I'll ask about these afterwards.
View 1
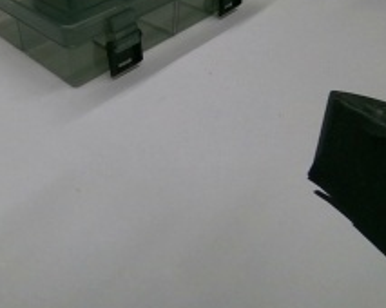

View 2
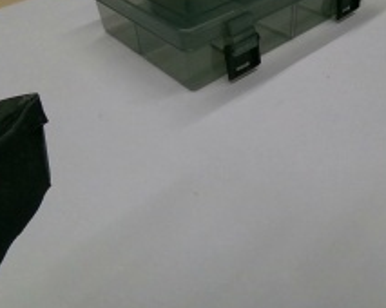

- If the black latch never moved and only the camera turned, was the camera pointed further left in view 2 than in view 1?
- yes
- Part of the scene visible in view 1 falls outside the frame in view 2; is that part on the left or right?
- right
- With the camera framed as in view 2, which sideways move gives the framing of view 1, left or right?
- right
